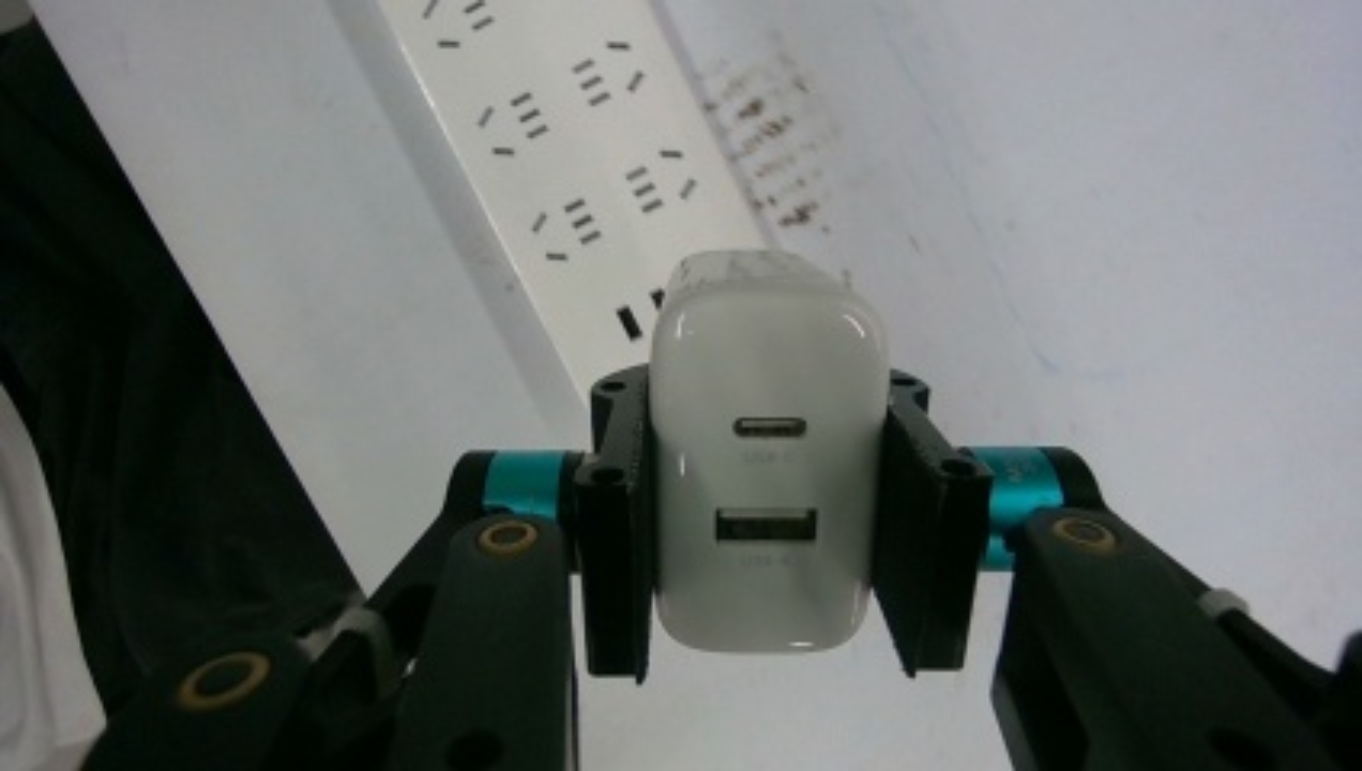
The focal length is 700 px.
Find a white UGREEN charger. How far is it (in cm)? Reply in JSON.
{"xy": [769, 371], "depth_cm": 9.0}
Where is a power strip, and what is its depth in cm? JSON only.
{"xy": [573, 136], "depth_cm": 25.0}
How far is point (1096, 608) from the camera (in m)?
0.060
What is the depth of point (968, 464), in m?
0.082
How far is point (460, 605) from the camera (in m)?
0.061
